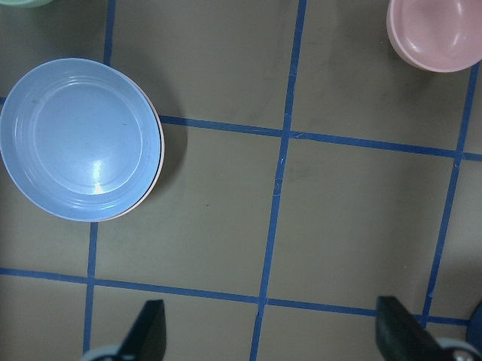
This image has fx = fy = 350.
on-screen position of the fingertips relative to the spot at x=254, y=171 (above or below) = Below.
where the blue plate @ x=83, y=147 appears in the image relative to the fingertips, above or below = Above.
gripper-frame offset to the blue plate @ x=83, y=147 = 22.7 cm to the left, 7.4 cm up, 31.5 cm forward.
